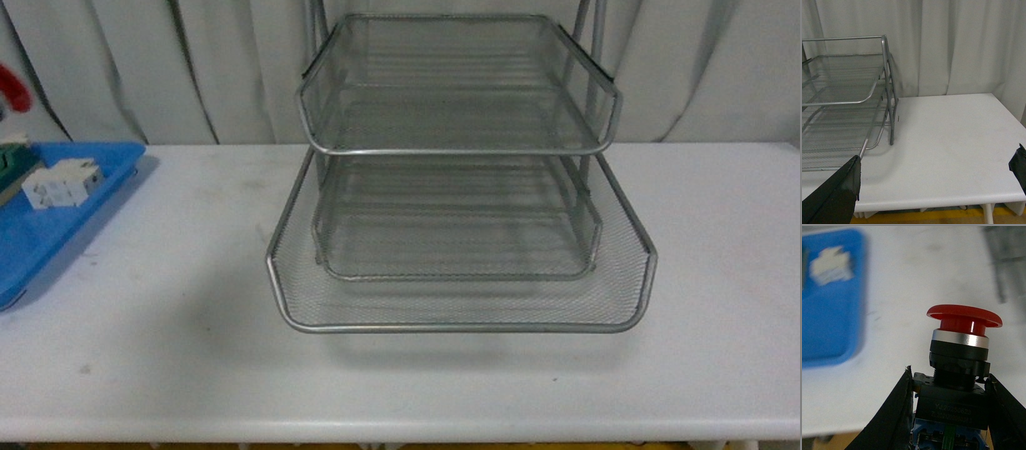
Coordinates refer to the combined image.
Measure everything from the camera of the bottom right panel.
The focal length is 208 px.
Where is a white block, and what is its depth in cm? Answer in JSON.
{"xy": [832, 266], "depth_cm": 41.3}
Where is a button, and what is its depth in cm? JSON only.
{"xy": [962, 328], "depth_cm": 8.7}
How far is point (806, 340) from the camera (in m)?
0.391
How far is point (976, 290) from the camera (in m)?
0.409
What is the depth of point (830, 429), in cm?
32.2
